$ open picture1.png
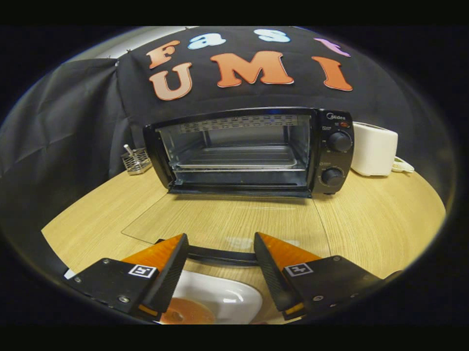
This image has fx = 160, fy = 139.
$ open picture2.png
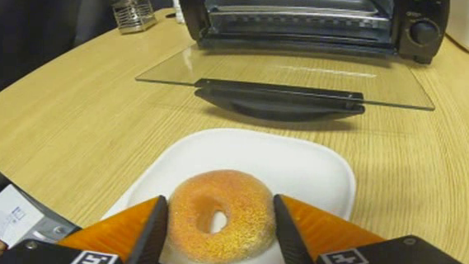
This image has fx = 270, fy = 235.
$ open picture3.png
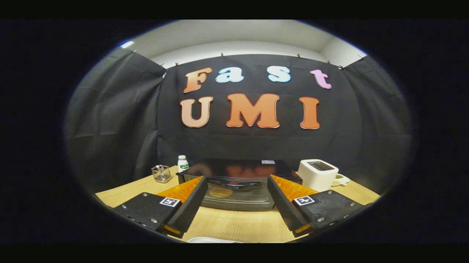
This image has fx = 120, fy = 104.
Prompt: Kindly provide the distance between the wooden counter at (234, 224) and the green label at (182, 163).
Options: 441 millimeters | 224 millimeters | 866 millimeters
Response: 441 millimeters

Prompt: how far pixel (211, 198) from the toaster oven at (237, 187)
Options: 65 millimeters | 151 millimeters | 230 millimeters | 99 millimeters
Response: 151 millimeters

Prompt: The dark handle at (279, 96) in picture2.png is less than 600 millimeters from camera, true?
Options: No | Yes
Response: Yes

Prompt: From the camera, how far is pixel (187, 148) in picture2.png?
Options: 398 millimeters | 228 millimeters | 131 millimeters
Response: 228 millimeters

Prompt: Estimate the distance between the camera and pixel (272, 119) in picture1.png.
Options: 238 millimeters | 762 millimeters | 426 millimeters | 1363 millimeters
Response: 238 millimeters

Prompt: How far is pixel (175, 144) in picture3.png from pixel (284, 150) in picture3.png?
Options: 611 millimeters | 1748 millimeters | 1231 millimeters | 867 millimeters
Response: 867 millimeters

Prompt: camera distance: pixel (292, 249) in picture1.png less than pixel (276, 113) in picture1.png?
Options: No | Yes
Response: Yes

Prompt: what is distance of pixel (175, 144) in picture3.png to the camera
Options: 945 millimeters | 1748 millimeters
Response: 945 millimeters

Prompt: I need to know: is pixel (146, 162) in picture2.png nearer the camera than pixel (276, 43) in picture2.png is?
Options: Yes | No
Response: Yes

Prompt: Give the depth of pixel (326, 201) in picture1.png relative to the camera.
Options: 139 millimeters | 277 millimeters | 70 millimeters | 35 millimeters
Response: 277 millimeters

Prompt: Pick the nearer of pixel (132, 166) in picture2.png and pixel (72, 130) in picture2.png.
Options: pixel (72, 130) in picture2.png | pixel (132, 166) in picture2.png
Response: pixel (132, 166) in picture2.png

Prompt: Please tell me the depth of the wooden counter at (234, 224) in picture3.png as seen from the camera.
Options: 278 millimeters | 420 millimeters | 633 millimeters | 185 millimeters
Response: 278 millimeters

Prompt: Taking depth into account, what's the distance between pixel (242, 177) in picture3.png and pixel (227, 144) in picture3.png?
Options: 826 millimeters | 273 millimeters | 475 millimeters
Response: 475 millimeters

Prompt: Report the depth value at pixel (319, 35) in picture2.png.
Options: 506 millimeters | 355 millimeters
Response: 355 millimeters

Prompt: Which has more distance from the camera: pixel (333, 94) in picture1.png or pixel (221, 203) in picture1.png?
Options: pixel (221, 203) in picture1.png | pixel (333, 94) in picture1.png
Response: pixel (333, 94) in picture1.png

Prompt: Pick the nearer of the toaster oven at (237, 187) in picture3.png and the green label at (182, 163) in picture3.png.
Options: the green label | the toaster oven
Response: the toaster oven

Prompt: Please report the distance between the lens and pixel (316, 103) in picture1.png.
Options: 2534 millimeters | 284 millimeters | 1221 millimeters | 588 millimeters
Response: 588 millimeters

